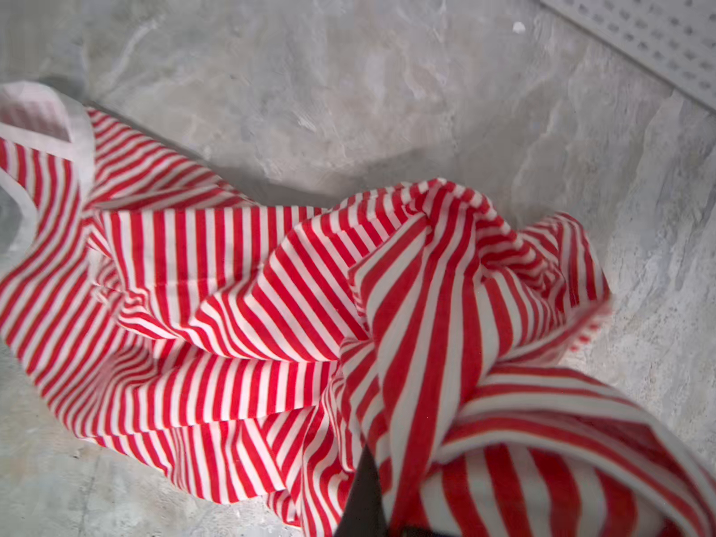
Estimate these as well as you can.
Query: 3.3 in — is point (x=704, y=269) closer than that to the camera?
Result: no
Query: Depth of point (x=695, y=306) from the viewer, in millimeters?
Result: about 172 mm
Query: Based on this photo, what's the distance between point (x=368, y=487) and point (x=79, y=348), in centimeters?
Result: about 25 cm
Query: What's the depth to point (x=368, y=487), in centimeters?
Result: about 7 cm
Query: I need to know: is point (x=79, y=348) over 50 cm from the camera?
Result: no
